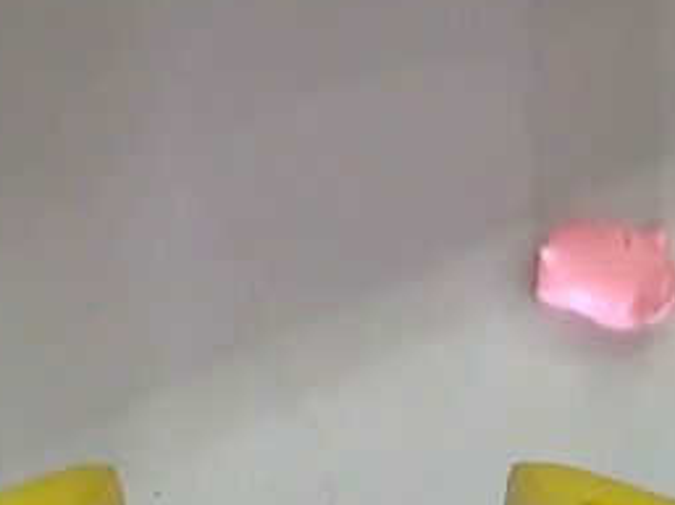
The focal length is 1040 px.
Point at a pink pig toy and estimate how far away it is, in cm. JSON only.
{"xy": [608, 272], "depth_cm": 30.5}
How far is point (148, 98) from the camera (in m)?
0.323
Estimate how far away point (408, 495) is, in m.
0.298
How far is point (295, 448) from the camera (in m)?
0.297
